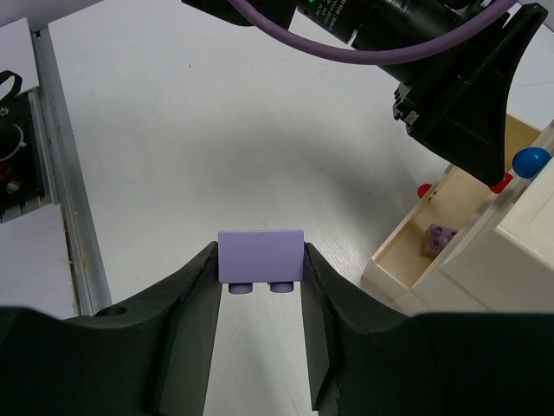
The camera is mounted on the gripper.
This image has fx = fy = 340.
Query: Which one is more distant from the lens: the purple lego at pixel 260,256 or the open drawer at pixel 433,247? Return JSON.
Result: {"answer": "open drawer"}
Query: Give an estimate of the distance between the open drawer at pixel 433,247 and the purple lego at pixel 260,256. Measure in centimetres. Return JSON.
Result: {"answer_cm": 28.7}
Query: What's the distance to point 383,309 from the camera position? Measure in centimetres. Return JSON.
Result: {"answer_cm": 7.9}
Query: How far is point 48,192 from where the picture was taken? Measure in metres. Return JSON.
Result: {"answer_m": 0.478}
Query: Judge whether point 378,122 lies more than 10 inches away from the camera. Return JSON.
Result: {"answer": true}
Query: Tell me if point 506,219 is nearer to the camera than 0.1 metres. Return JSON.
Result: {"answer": false}
